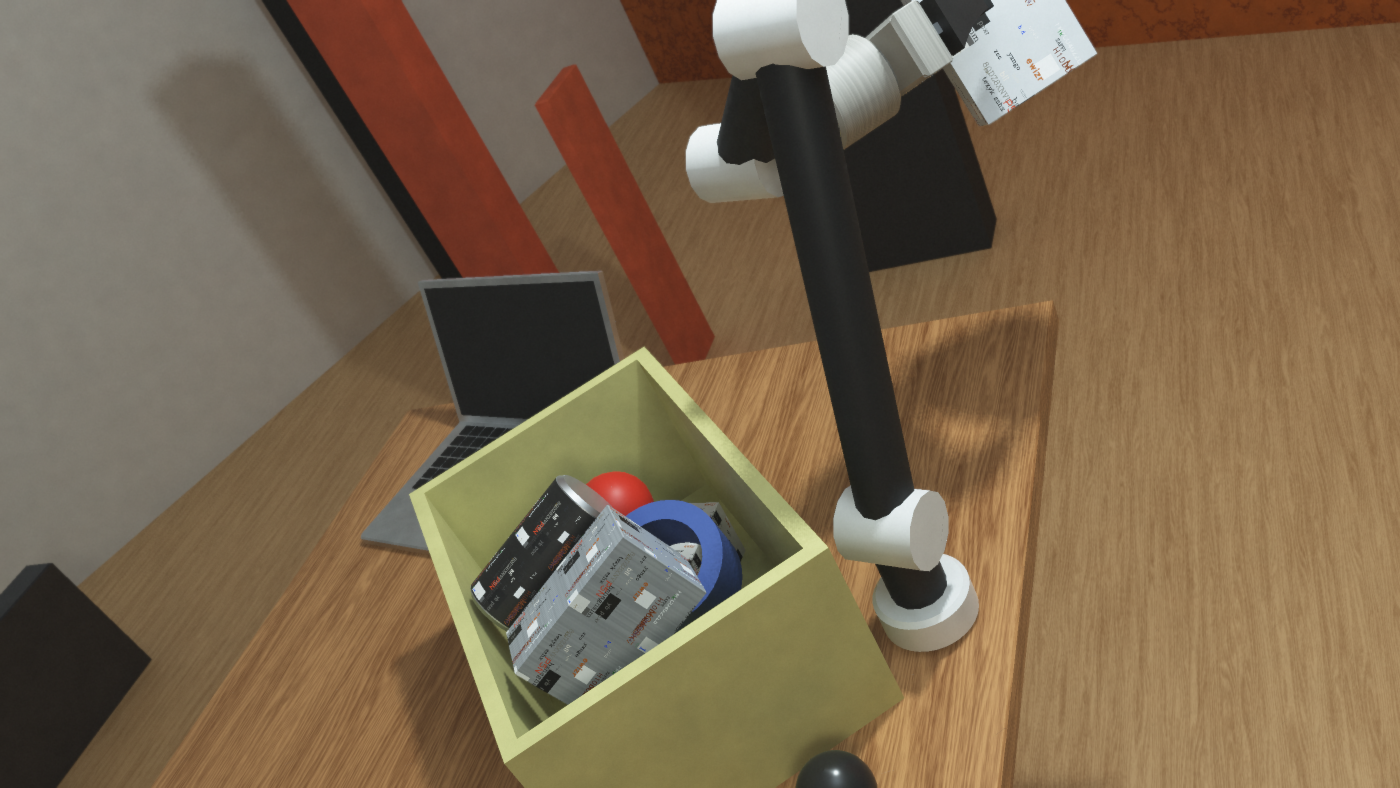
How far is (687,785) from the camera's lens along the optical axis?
849 mm

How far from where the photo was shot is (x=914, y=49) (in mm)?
862

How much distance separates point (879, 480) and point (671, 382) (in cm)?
26.5

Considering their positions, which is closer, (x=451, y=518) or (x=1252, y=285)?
(x=451, y=518)

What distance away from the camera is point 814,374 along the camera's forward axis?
1279mm

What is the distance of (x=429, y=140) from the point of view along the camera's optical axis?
8.054 feet

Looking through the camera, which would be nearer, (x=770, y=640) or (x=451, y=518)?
(x=770, y=640)

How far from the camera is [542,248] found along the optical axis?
270.2 cm

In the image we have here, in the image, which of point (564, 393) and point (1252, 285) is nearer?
point (564, 393)

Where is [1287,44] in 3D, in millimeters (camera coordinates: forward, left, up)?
(3113, -1555, 925)

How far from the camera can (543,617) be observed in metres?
0.855

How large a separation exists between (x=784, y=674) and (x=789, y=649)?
0.070 feet

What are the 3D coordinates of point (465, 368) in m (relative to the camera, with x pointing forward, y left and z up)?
(1.453, 0.290, 0.032)

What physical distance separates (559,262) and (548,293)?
269.0cm

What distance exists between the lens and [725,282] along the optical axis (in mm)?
3380

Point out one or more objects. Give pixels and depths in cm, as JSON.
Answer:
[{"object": "box", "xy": [602, 608], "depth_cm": 83.9}]

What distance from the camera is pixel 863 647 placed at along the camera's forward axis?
0.860 meters

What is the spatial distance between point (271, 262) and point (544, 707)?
10.636ft
